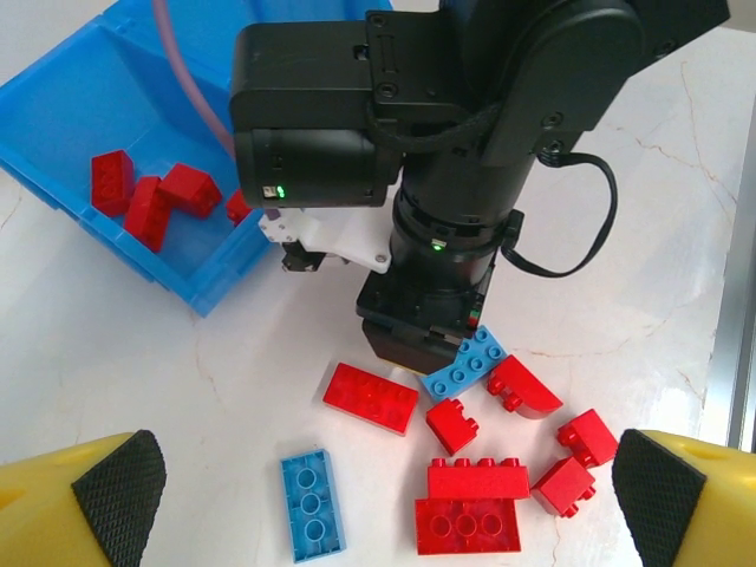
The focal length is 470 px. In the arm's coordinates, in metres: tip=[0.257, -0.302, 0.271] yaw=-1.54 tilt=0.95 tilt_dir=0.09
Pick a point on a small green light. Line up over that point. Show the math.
Small green light: at (280, 190)
Where the gripper would land: (417, 508)
Error right in the image: about -0.043 m
Error up in the image: about 0.102 m
Image right, in the arm's axes = (cos(yaw), sin(yaw)) = (cos(-1.54), sin(-1.54)) = (0.031, -1.000)
Image up, in the arm's axes = (-sin(yaw), cos(yaw)) = (1.000, 0.031)
Move = error right * image right + error up * image up = -0.043 * (0.031, -1.000) + 0.102 * (1.000, 0.031) = (0.101, 0.046) m
New position = tip + move = (0.257, -0.302) + (0.101, 0.046) = (0.358, -0.256) m
Distance to move = sqrt(0.101^2 + 0.046^2) = 0.111 m
Lined up already (within 0.02 m)? 0.111 >= 0.02, so no
